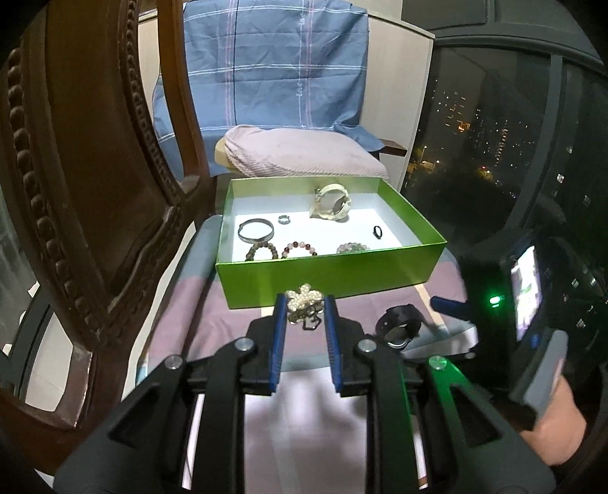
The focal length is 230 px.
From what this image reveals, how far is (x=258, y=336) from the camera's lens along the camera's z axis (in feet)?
0.27

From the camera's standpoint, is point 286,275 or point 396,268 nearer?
point 286,275

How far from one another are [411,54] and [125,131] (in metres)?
1.26

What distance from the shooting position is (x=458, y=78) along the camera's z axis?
2.290 feet

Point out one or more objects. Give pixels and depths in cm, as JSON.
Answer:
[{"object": "green box", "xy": [330, 272], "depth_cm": 24.0}, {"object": "pearl flower brooch", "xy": [304, 300], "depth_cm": 12.1}, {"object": "cloth-covered table", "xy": [213, 315], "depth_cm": 23.8}]

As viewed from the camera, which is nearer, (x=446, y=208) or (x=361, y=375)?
(x=361, y=375)

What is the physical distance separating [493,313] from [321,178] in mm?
344

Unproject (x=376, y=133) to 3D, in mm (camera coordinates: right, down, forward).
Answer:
(368, -547, 1052)

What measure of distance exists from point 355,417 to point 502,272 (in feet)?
0.57

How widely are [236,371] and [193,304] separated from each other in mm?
183

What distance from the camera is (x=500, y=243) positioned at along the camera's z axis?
0.08 m

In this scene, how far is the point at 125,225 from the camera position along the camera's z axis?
15.4cm

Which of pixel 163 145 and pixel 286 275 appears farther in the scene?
pixel 163 145

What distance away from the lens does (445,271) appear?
315 mm

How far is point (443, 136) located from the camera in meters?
0.91

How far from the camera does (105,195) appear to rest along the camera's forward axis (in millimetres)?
128

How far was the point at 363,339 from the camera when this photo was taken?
0.08 metres

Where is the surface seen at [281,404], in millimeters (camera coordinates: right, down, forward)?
(-20, 145, 169)
